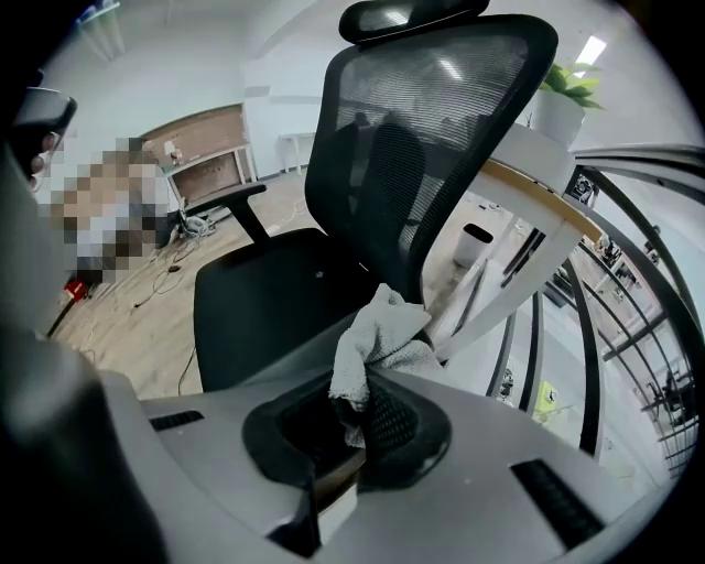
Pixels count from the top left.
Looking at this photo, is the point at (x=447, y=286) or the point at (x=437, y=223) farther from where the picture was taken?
The point at (x=447, y=286) sits farther back.
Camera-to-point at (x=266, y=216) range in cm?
The depth is 156.4 centimetres.
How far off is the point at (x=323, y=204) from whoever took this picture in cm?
Close to 42.7 centimetres.
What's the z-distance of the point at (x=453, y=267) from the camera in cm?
Roughly 113.2 centimetres from the viewpoint.
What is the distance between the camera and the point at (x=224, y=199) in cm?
35.8 centimetres, roughly.
